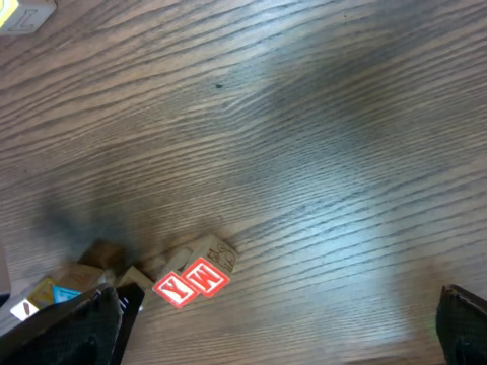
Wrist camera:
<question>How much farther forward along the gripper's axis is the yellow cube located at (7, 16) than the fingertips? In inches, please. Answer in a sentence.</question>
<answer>The axial distance from the jaws to the yellow cube located at (7, 16) is 5.3 in.</answer>
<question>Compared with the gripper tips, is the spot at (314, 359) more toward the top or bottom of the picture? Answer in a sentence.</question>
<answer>The spot at (314, 359) is nearer the bottom of the picture than the gripper tips.</answer>
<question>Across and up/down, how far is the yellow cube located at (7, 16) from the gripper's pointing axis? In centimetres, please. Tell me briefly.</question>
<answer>Go 15.3 cm to the left and 7.9 cm up.</answer>
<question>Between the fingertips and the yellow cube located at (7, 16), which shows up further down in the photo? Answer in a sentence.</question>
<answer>In the photo, the fingertips appear further down.</answer>
